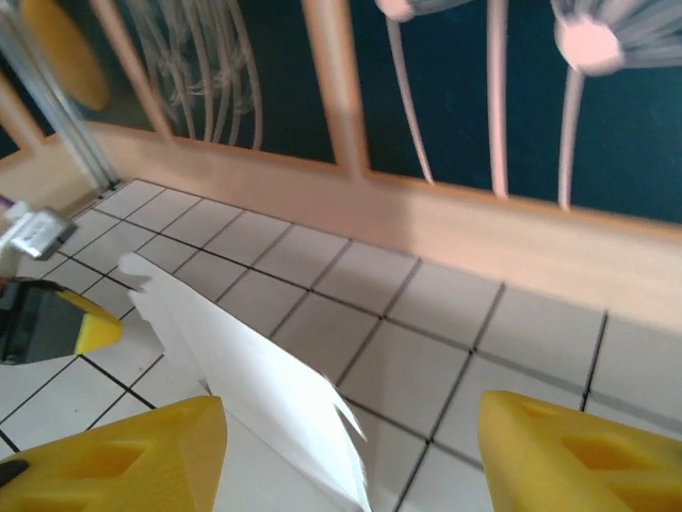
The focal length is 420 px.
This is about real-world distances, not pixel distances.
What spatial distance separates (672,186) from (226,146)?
501mm

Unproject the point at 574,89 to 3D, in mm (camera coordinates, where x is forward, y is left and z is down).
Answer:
(304, -171, -125)

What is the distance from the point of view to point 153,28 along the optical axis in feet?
1.675

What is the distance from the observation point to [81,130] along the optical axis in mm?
779

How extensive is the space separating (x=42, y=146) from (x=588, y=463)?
93.3 cm

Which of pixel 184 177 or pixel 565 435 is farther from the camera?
pixel 184 177

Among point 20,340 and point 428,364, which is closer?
point 20,340

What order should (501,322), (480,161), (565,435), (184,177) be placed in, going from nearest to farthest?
(565,435)
(480,161)
(501,322)
(184,177)

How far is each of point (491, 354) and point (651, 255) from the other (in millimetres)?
158

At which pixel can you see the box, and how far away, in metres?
[246, 373], 0.307 metres

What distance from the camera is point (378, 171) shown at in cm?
45.9

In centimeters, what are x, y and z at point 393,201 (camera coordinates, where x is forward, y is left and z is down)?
(47.4, -6.0, -6.7)

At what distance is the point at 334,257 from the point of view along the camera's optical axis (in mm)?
543

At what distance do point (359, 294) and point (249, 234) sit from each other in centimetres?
21.3

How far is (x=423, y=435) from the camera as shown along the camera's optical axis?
35.6 cm

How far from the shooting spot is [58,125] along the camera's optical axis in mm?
758

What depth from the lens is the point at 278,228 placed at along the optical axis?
0.609 m

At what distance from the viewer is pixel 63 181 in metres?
0.801
